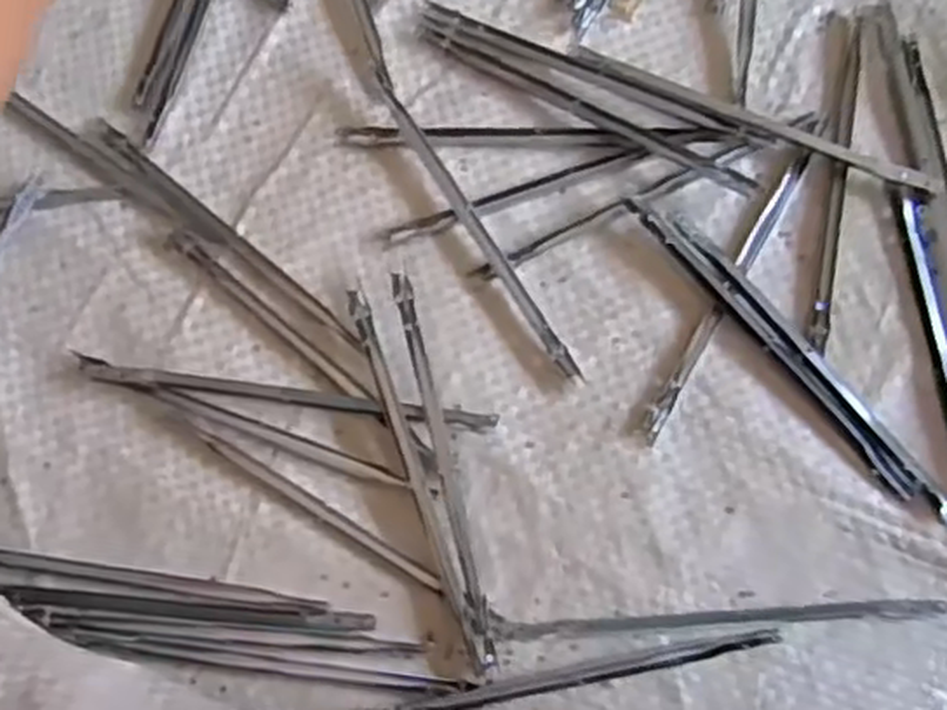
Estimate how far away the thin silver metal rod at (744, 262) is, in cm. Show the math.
Edge pixels: (815, 120), (646, 442)
True size ≈ 12.0 cm
Size in the image = √((815 − 646)² + (442 − 120)²) = 364 px
Focal length ≈ 1000 px
Distance = focal length × true size / size in the image = 1000 × 12.0 / 364 = 33.0 cm
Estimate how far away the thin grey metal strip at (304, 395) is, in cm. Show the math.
Edge pixels: (81, 365), (493, 427)
True size ≈ 13.5 cm
Size in the image = √((493 − 81)² + (427 − 365)²) = 417 px
Distance = focal length × true size / size in the image = 1000 × 13.5 / 417 = 32.4 cm
